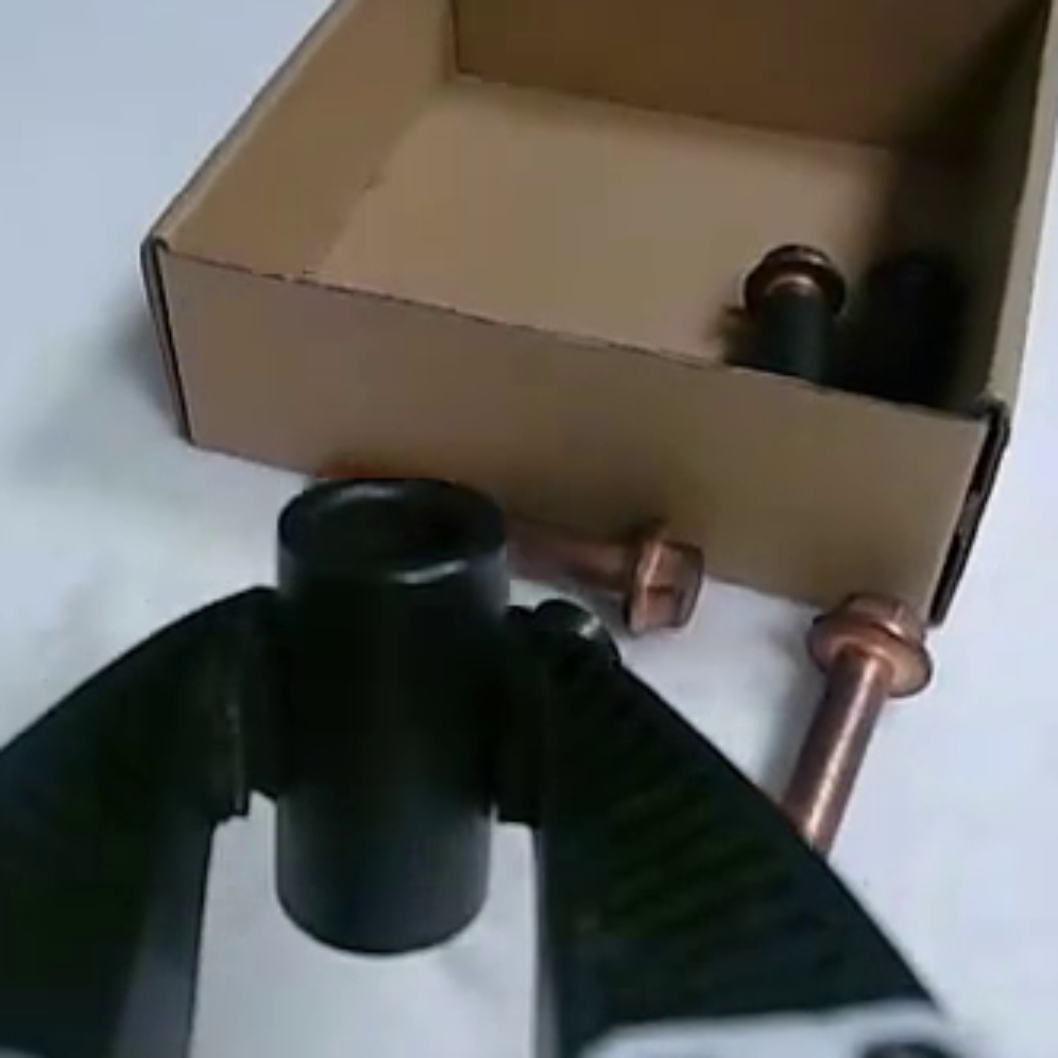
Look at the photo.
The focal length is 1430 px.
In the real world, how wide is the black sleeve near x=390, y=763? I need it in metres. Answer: 0.021 m.
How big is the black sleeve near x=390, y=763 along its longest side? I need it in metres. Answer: 0.045 m.
